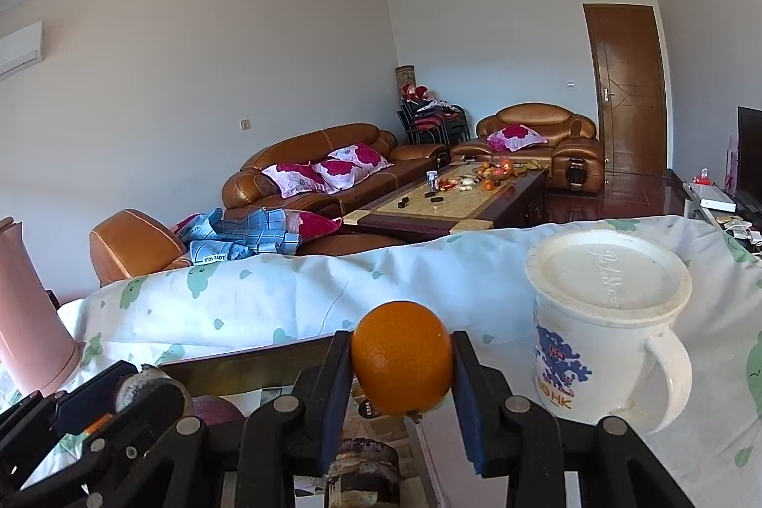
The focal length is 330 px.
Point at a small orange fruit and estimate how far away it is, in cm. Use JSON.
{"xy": [401, 344], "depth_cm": 10.0}
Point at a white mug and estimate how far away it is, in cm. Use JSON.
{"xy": [611, 293], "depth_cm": 14.2}
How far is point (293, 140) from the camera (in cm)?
280.1
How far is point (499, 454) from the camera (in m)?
0.06
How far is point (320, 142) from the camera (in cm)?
296.5
